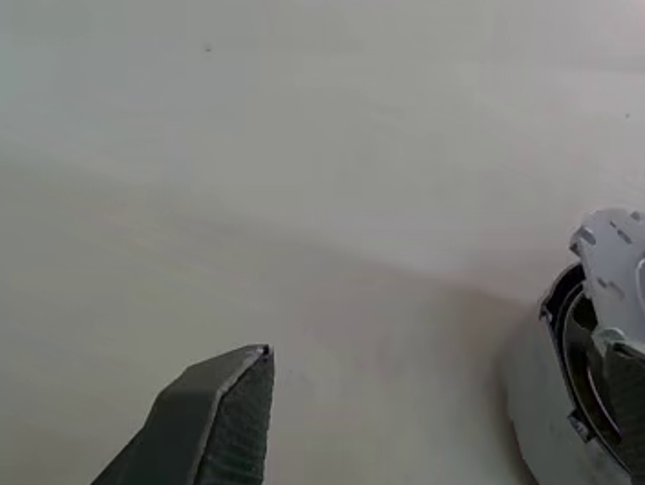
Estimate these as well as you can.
[request] Is point <380, 321> set back farther from the camera than point <424, 478>? (yes/no)
[reply] Yes.
[request] Is point <432, 478> located more distant from the camera compared to point <360, 324>? (yes/no)
[reply] No.
[request] If I'm looking through this camera, how far away is the dark housing at <581, 381>? Tell me briefly.
[reply] Somewhere near 16.5 cm.
[request] is point <481, 471> closer than 9.9 cm to the camera
(yes/no)
[reply] No.
[request] Please report the distance between the lens and point <587, 420>. Answer in a sentence.
[reply] Point <587, 420> sits about 15.8 cm away.
